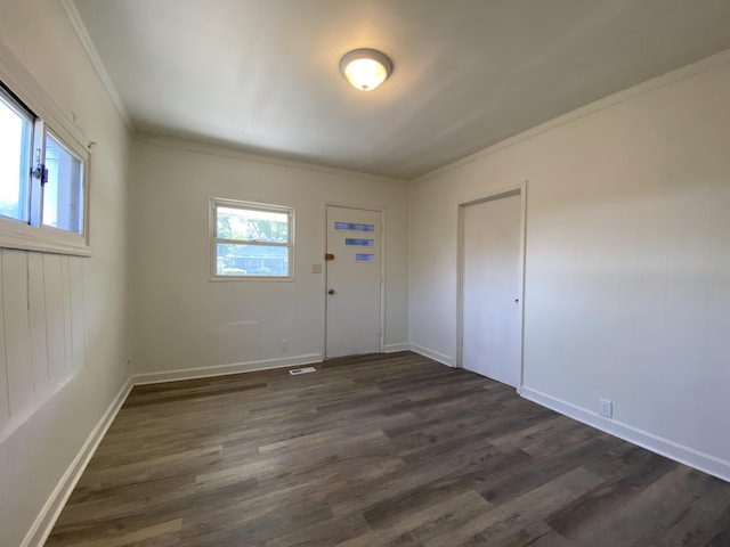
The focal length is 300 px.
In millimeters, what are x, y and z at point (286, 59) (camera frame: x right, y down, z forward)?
(-520, -1423, 1969)

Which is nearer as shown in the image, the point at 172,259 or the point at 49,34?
the point at 49,34

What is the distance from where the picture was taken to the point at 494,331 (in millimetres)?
3438

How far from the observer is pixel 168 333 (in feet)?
10.7

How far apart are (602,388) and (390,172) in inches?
134

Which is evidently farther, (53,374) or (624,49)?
(624,49)

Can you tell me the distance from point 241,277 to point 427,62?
2.90 m

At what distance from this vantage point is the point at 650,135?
7.01 ft

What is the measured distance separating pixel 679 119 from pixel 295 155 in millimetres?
3423

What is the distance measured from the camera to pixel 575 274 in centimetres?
256

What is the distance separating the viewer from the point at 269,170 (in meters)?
3.72

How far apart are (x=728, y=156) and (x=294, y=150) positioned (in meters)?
3.57

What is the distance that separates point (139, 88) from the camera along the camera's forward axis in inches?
91.6

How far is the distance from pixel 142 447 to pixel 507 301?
11.4 feet

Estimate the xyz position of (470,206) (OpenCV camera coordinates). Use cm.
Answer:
(133, -84, 374)

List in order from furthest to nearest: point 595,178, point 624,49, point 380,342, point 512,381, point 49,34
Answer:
1. point 380,342
2. point 512,381
3. point 595,178
4. point 624,49
5. point 49,34

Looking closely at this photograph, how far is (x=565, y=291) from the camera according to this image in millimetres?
2635

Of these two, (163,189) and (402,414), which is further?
(163,189)

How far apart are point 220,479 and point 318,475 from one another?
0.58 m

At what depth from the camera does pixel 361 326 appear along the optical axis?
4.34 metres

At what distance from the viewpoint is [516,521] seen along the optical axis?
149 centimetres

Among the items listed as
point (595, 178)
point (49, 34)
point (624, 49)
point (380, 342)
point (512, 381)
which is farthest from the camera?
point (380, 342)

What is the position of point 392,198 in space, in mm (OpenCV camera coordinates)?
(429, -1146, 4539)
